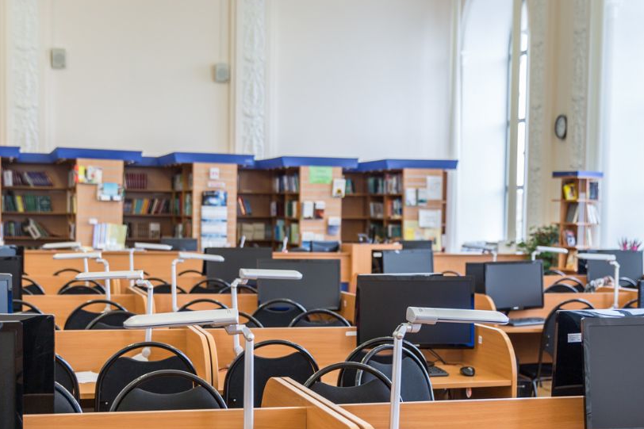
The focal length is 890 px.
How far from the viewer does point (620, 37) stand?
11.0m

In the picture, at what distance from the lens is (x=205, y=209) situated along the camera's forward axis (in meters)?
12.8

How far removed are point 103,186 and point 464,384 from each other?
29.3 ft

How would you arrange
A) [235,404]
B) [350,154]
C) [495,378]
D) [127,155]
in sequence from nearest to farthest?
[235,404], [495,378], [127,155], [350,154]

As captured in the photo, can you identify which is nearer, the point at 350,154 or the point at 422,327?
the point at 422,327

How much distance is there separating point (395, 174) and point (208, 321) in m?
11.5

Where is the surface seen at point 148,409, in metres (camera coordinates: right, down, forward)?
(-0.59, 0.67, 3.07)

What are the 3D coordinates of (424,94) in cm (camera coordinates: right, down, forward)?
(176, -205, 1529)

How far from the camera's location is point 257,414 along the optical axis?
264 centimetres

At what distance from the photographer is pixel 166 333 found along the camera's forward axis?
4.51m

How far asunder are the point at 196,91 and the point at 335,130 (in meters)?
2.36

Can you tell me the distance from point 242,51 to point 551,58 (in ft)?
16.4

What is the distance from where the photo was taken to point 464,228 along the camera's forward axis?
14.9m

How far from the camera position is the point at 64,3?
45.4 ft

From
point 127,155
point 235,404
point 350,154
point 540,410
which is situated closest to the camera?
point 540,410

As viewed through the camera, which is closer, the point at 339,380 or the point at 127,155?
the point at 339,380

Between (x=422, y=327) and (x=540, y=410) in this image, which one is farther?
(x=422, y=327)

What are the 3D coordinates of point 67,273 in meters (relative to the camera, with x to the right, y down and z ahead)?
(-2.43, 0.56, 8.61)

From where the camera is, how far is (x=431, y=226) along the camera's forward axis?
44.1ft

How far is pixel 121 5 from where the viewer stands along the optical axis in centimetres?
1410

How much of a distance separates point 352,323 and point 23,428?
12.7 ft

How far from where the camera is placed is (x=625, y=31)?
36.1 feet

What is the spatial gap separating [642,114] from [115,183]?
23.1 feet
